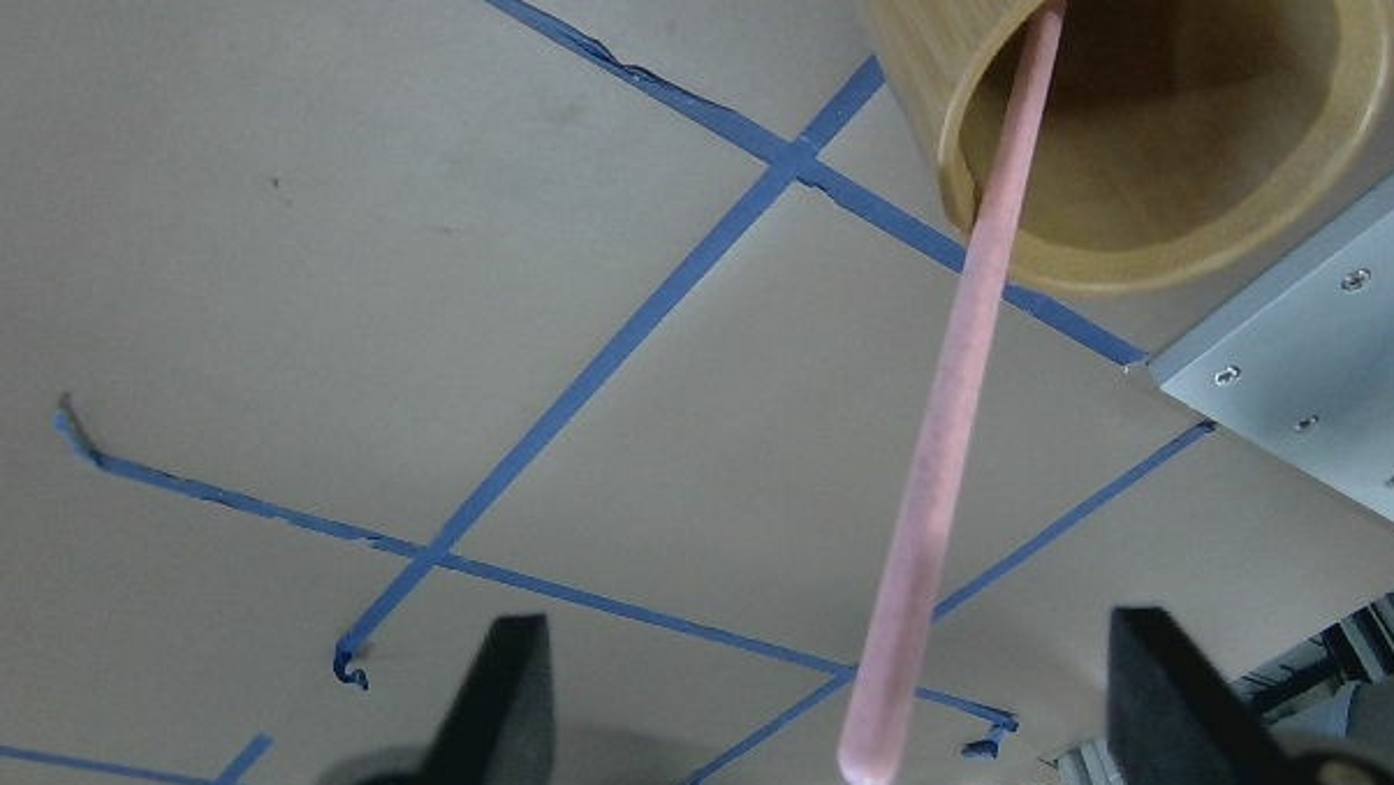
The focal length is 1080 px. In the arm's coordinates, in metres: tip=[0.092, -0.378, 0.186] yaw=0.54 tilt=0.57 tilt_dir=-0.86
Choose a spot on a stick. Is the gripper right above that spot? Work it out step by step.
Stick: pixel (871, 744)
Going straight down, the gripper lands at: (825, 647)
Error right in the picture ≈ 0.004 m
Error up in the picture ≈ 0.000 m
Picture right, in the arm's axes = (cos(yaw), sin(yaw)) = (cos(0.54), sin(0.54)) = (0.858, 0.514)
Picture up, in the arm's axes = (-sin(yaw), cos(yaw)) = (-0.514, 0.858)
Move = error right * picture right + error up * picture up = 0.004 * (0.858, 0.514) + 0.000 * (-0.514, 0.858) = (0.003, 0.002) m
Target = tip + move = (0.092, -0.378) + (0.003, 0.002) = (0.095, -0.376) m
Length of the move = sqrt(0.003^2 + 0.002^2) = 0.004 m
Lined up (within 0.02 m)? 0.004 < 0.02, so yes
